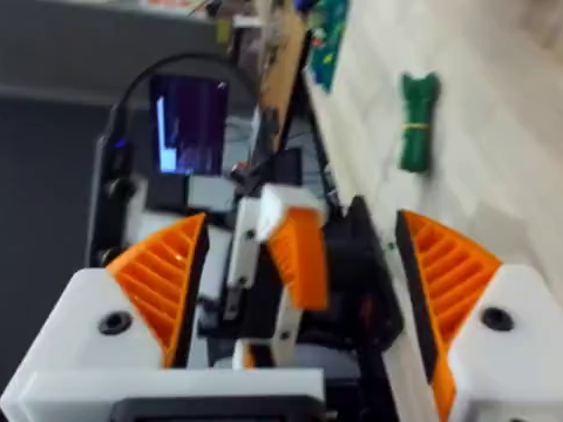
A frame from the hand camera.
Given the lit screen @ (191,121) and the point at (388,301), return the one closer to the camera.
Options: the lit screen @ (191,121) | the point at (388,301)
the point at (388,301)

Tell me the distance from the viewpoint to the point at (153,121).
Options: 1.18 metres | 2.25 metres
2.25 metres

How far from the camera would you say the point at (493,127) is?
Options: 0.33 metres | 0.18 metres | 0.62 metres
0.33 metres

Distance from the lit screen @ (191,121) to the point at (388,301)?
Options: 1.96 metres | 2.83 metres | 1.37 metres
1.96 metres

how much deeper in the frame is the point at (190,104) than the point at (381,240)
Options: 0.79 metres | 1.67 metres | 7.48 metres | 3.54 metres
1.67 metres

I want to know how far the point at (280,300) is from the camera.
Options: 0.55 metres | 0.35 metres
0.35 metres

